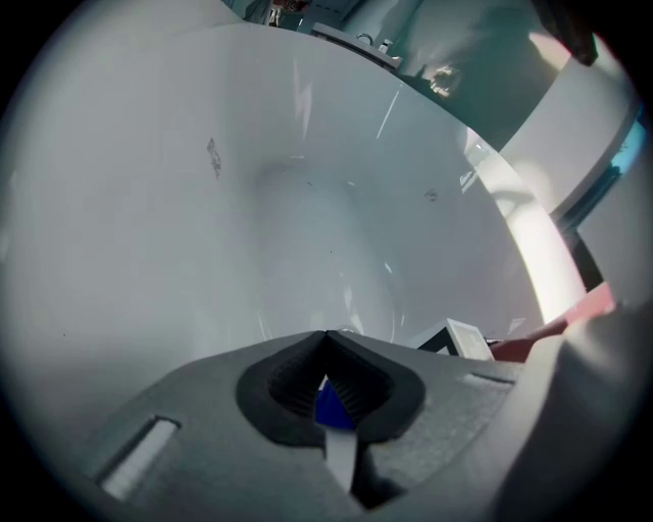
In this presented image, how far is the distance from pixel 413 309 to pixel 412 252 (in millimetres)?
154

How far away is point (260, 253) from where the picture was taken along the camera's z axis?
35.1 cm

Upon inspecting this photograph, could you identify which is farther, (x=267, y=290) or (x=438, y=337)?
(x=267, y=290)

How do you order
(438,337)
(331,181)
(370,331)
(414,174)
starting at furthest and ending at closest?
(331,181) > (414,174) > (370,331) > (438,337)

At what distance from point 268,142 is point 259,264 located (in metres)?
0.439

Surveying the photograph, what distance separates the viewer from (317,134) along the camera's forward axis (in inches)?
18.82

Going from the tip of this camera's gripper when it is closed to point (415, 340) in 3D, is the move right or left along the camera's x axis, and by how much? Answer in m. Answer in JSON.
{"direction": "right", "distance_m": 0.093}

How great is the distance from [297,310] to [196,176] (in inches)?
11.49

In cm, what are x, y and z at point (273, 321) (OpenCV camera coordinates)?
(-10.4, 12.8, 28.7)

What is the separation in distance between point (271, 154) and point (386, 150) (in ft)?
1.352

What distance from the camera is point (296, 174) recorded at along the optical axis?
54.8 cm

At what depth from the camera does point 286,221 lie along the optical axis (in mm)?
424

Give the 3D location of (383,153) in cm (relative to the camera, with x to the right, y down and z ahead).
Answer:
(20.3, -37.1, 46.6)

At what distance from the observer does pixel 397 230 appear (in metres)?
0.438

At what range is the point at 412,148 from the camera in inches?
15.33

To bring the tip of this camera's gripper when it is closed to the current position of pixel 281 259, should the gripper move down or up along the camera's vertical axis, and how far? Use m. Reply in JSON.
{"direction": "up", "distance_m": 0.049}

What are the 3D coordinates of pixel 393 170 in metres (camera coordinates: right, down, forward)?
(0.227, -0.294, 0.454)

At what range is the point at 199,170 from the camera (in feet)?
0.496

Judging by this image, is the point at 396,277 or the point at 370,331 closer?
the point at 370,331

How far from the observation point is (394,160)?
0.444 m

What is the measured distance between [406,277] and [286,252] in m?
0.329

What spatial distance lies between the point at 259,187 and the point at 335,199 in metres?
0.266

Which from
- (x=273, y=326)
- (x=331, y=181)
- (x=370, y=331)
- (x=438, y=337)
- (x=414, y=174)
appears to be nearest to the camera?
(x=438, y=337)

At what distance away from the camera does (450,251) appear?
1.021 feet

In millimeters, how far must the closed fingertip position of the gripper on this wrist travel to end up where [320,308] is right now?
234

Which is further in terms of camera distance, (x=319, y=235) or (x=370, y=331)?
(x=319, y=235)

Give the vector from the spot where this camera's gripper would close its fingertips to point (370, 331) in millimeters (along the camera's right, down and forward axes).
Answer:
(100, 124, 229)
